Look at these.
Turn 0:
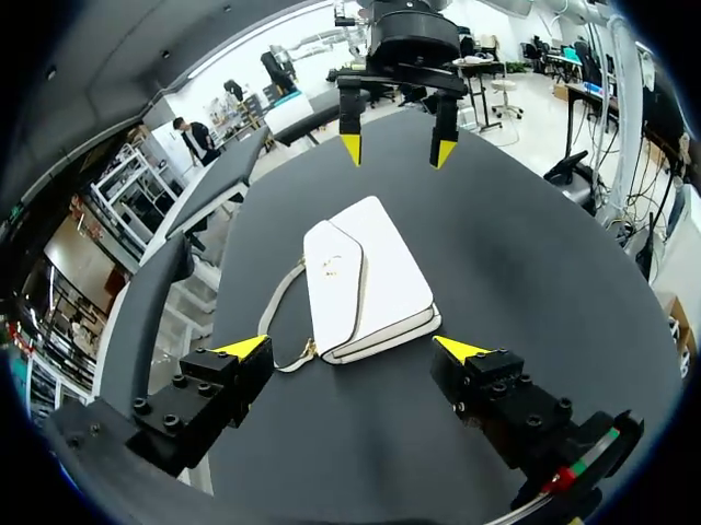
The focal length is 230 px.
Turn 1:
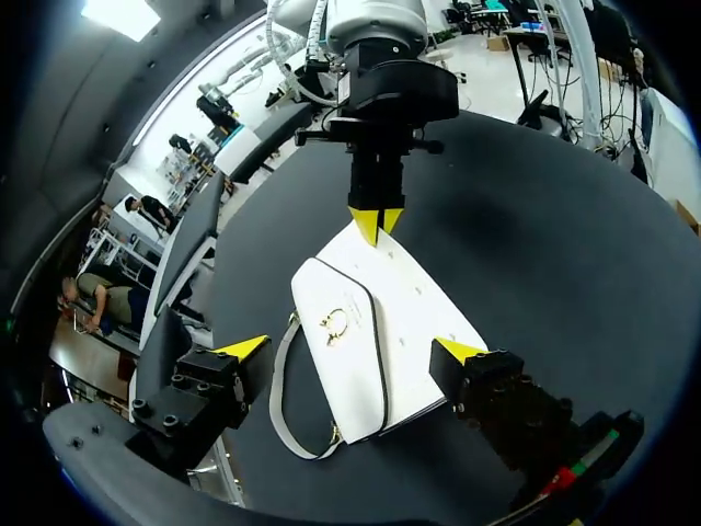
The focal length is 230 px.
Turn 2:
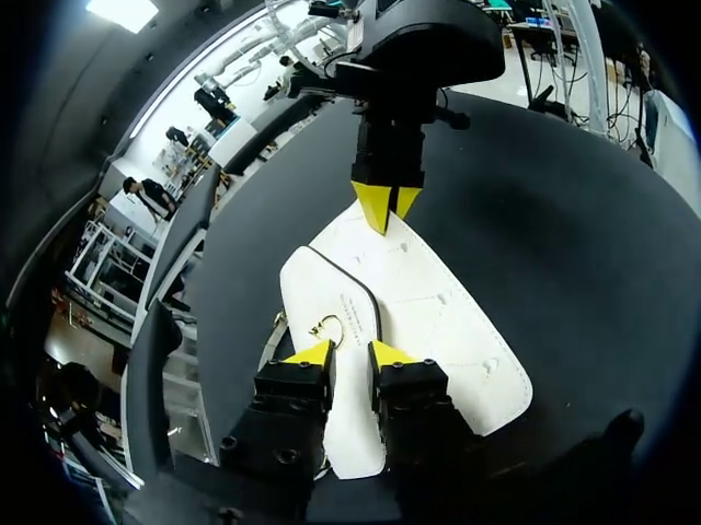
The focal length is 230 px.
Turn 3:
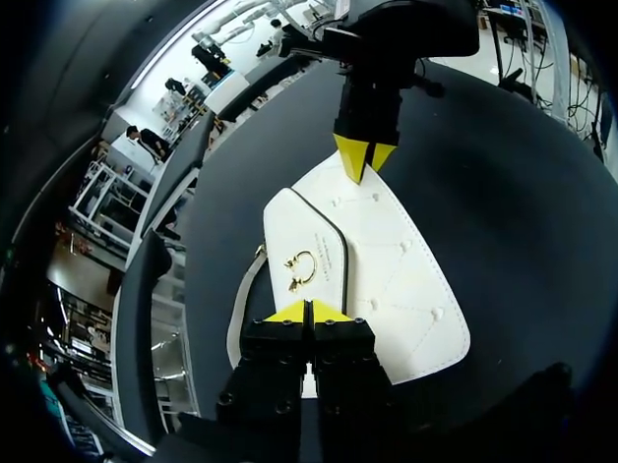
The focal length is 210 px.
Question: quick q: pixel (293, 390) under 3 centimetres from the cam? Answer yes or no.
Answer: No

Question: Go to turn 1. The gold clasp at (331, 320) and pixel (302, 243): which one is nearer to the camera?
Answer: The gold clasp at (331, 320)

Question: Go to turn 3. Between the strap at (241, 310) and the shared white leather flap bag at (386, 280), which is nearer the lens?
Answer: The shared white leather flap bag

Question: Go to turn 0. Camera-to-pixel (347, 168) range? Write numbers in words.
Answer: Fifty-seven centimetres

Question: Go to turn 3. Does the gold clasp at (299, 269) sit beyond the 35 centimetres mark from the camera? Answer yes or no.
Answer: No

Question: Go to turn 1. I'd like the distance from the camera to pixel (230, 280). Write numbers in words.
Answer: Fifty centimetres

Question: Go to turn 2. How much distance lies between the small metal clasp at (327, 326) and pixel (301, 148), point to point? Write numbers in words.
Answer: Fifty-four centimetres

